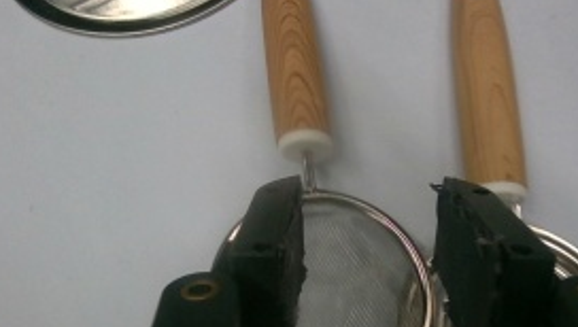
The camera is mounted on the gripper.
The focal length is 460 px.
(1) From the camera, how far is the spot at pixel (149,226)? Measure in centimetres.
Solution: 18.2 centimetres.
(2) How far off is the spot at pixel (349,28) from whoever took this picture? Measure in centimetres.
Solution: 21.5 centimetres.
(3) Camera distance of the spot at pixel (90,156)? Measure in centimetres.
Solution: 19.8 centimetres.
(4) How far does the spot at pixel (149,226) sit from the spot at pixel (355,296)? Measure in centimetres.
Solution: 8.4 centimetres.
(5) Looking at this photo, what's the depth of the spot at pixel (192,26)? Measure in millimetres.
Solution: 224 millimetres.
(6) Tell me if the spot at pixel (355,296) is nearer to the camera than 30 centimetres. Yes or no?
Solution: Yes.
